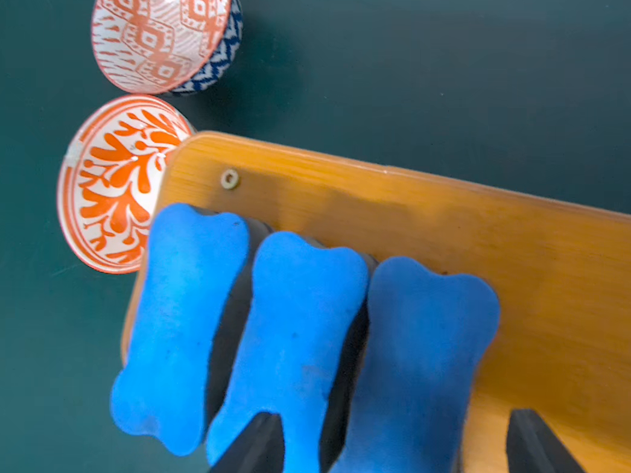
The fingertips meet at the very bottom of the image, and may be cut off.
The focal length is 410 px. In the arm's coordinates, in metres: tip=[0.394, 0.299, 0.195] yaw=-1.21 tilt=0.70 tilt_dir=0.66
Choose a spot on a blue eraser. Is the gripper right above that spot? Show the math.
Blue eraser: at (413, 388)
Where the gripper would land: (404, 437)
Gap right in the image ≈ 0.002 m
Gap up in the image ≈ 0.011 m
Image right, in the arm's axes = (cos(yaw), sin(yaw)) = (cos(-1.21), sin(-1.21)) = (0.353, -0.936)
Image up, in the arm's axes = (-sin(yaw), cos(yaw)) = (0.936, 0.353)
Move = gap right × image right + gap up × image up = 0.002 × (0.353, -0.936) + 0.011 × (0.936, 0.353) = (0.011, 0.002) m
Target = tip + move = (0.394, 0.299) + (0.011, 0.002) = (0.405, 0.301) m
Distance to move = √(0.011² + 0.002²) = 0.011 m
Lined up (within 0.02 m)? 0.011 < 0.02, so yes
